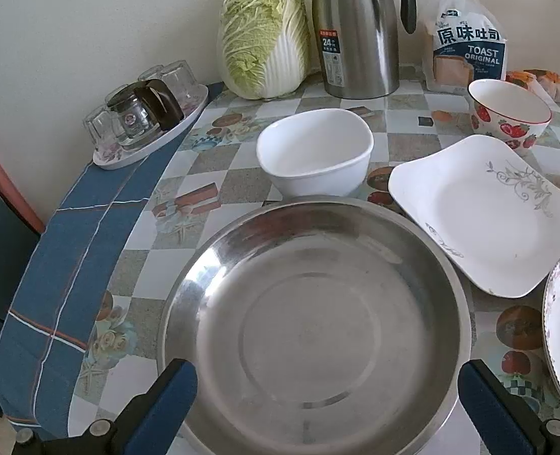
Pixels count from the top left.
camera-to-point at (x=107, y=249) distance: 37 cm
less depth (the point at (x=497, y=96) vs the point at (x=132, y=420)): the point at (x=132, y=420)
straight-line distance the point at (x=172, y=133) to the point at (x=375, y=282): 44 cm
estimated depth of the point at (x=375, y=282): 25 cm
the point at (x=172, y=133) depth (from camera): 51 cm
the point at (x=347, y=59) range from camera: 41 cm
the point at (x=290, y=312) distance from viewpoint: 25 cm
